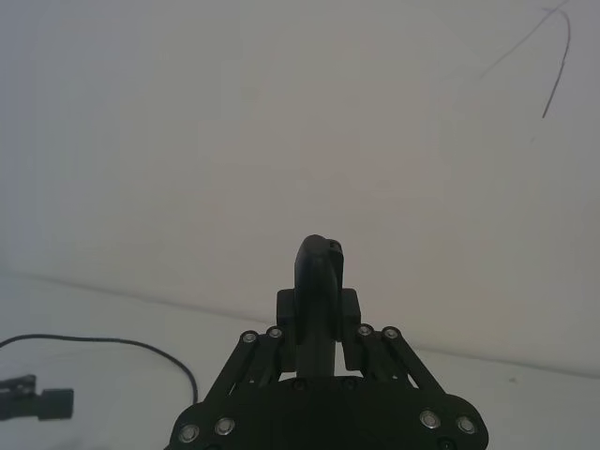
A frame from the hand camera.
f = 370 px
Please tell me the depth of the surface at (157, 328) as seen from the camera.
Estimated at 0.463 meters.
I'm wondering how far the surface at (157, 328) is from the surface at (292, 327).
0.367 meters or so.
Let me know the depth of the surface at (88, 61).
Close to 0.441 meters.
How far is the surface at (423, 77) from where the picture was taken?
About 0.369 meters from the camera.
